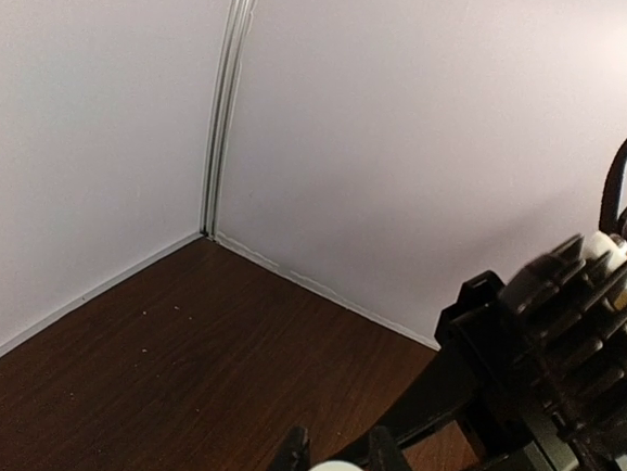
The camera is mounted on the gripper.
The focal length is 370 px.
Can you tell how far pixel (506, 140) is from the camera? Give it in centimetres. 51.9 cm
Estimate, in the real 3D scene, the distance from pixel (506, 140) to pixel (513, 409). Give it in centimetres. 53.2 cm
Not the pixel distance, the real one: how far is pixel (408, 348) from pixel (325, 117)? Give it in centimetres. 45.6 cm
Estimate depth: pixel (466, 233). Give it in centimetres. 59.7 cm
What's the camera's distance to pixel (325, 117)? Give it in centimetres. 65.5 cm
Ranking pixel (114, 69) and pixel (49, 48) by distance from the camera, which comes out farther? Pixel (114, 69)
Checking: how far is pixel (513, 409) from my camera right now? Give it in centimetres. 9.6 cm
